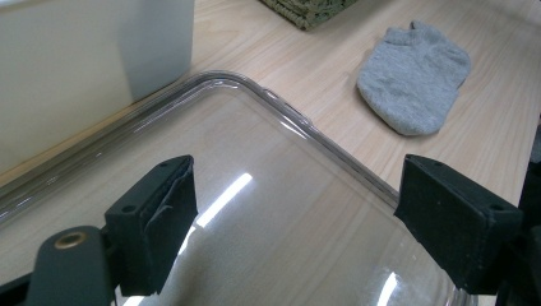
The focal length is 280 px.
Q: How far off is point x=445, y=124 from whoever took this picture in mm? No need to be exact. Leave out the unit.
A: 214
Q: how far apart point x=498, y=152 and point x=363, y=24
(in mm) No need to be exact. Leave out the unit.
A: 159
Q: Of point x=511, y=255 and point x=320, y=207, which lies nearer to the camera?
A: point x=511, y=255
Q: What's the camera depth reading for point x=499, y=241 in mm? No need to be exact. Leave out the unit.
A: 64
